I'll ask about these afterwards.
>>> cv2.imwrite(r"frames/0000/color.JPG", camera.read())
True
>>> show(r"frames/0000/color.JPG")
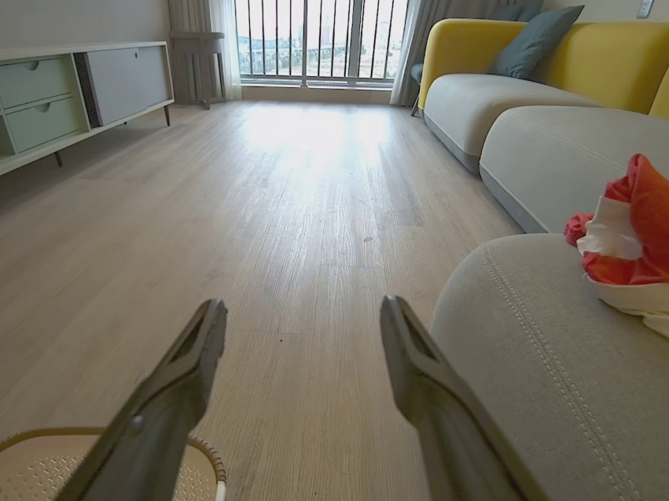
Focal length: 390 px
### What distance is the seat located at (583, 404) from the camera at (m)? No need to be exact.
approximately 0.3 m

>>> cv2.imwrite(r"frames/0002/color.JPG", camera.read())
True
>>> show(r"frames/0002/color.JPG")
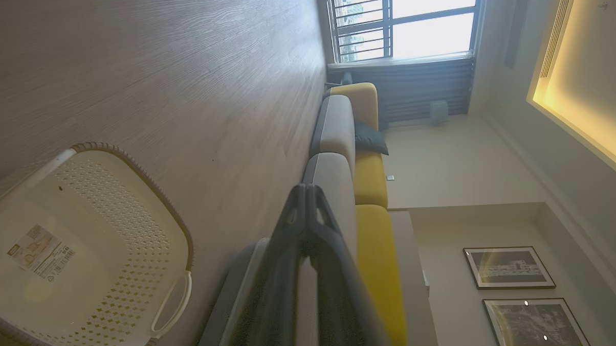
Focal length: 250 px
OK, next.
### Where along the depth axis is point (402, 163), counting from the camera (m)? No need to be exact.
approximately 3.2 m

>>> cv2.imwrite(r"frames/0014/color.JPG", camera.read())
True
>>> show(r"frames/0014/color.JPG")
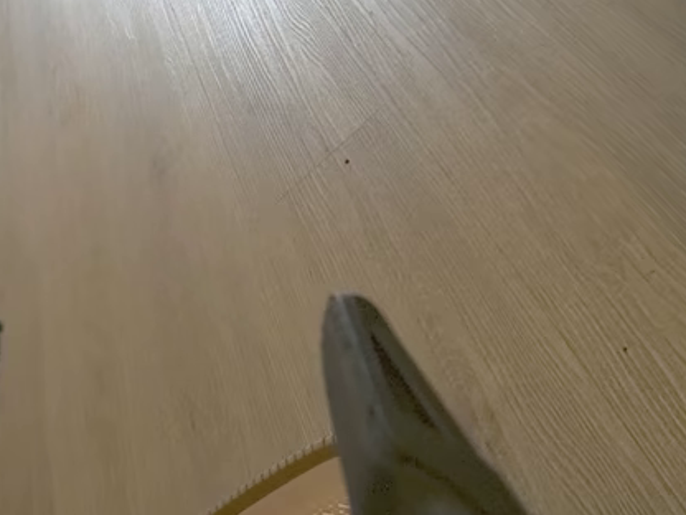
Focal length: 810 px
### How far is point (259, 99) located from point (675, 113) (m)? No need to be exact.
approximately 0.5 m

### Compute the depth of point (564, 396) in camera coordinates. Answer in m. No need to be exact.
approximately 0.6 m

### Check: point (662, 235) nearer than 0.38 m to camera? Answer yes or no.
no

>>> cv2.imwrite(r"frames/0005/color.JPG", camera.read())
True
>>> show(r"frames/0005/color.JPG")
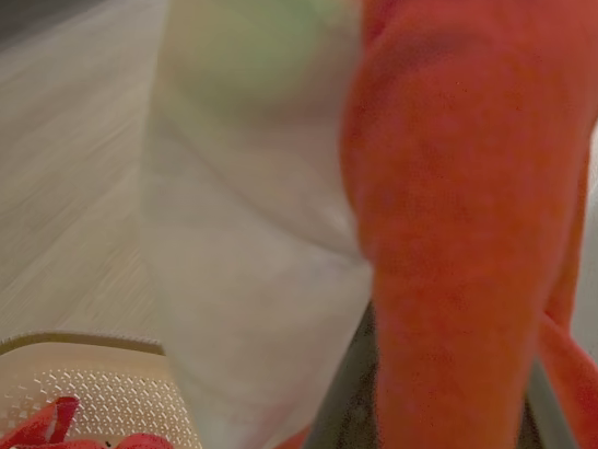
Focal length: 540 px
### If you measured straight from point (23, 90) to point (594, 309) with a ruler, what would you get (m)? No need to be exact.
approximately 1.3 m

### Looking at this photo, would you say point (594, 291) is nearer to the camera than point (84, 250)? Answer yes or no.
yes

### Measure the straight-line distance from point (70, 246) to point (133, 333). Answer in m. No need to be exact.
approximately 0.2 m

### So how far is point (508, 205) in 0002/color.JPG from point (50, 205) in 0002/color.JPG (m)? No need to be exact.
approximately 3.3 m

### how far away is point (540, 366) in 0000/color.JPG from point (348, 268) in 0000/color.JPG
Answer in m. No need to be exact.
approximately 0.8 m

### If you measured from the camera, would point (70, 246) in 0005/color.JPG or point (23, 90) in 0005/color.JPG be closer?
point (70, 246) in 0005/color.JPG

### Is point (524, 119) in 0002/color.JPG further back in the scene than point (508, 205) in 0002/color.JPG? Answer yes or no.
yes

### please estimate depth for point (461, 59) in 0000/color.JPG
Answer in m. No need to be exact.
approximately 2.6 m

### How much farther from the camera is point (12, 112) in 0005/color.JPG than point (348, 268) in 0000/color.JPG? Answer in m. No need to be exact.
0.2 m

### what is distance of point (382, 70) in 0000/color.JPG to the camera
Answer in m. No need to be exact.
approximately 3.8 m

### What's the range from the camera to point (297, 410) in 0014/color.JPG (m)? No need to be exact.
approximately 0.7 m

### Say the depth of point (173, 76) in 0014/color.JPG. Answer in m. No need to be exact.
approximately 1.1 m

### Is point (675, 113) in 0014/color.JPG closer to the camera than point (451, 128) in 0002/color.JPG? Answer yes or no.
yes

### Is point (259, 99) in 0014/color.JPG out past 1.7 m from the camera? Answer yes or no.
no

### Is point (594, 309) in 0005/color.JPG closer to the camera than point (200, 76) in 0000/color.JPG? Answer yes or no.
yes

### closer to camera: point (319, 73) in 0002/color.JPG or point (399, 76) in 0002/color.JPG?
point (319, 73) in 0002/color.JPG

